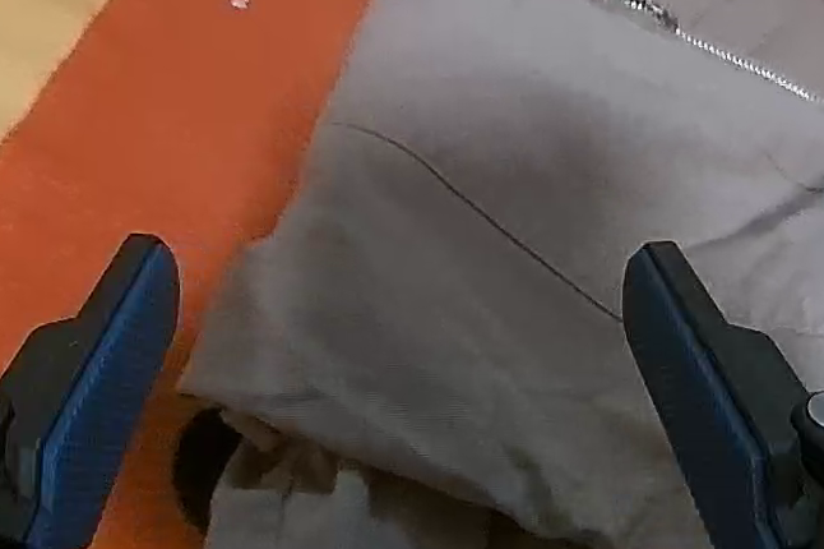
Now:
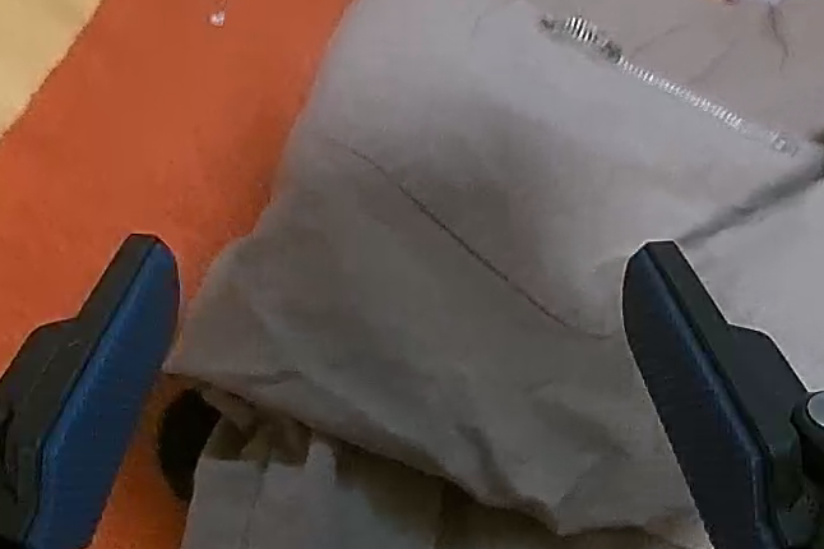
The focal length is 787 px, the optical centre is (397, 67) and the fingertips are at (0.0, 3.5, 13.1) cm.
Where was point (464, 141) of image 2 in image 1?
[507, 124]
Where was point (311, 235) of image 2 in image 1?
[338, 235]
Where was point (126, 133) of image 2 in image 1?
[140, 129]
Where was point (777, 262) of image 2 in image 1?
out of view
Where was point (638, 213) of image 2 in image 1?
[702, 197]
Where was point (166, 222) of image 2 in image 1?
[178, 224]
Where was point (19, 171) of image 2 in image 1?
[24, 173]
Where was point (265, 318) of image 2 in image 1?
[286, 331]
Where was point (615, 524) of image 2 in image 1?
out of view
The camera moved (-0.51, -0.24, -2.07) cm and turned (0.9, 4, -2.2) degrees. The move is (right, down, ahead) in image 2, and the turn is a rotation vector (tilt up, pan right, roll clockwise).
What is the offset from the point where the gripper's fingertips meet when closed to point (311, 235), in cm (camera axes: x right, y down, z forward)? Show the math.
Same point in image 1: (338, 235)
Lens distortion: small
With the camera's turn undone = (338, 235) rotated by (-0.9, -4, 2.2) degrees = (275, 246)
Shift in x = 275 - 311 = -36 px
Pixels from centre = 275 - 397 = -122 px
Depth = (focal length × move right - pixels from centre × move ahead) / shift = (787 × (-0.51) - (-122) × (-2.07)) / (-36) = (-401.37 - 252.54) / (-36) = -653.91 / (-36) = 18.2 cm
Right of the camera = (x - centre x) × depth / focal length = (311 - 397) × 18.2 / 787 = -2.0 cm
Down from the camera = (y - centre y) × depth / focal length = (235 - 67) × 18.2 / 787 = 3.9 cm
Offset = (right, down, depth) - fingertips = (-2.0, 3.9, 18.2) - (0.0, 3.5, 13.1) = (-2.0, 0.4, 5.1) cm
If I closed now, would that point be between the fingertips? no
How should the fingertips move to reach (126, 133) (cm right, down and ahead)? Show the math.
Same point in image 1: (140, 129)
Lens distortion: small
With the camera's turn undone = (140, 129) rotated by (-0.9, -4, 2.2) degrees = (75, 132)
Shift in x = 75 - 126 = -51 px
Pixels from centre = 75 - 397 = -322 px
Depth = (focal length × move right - pixels from centre × move ahead) / shift = (787 × (-0.51) - (-322) × (-2.07)) / (-51) = (-401.37 - 666.54) / (-51) = -1067.91 / (-51) = 20.9 cm
Right of the camera ≈ -7.6 cm
Down from the camera ≈ 1.8 cm
Offset = (right, down, depth) - fingertips = (-7.6, 1.8, 20.9) - (0.0, 3.5, 13.1) = (-7.6, -1.7, 7.8) cm
If I closed now, would that point be between the fingertips? no
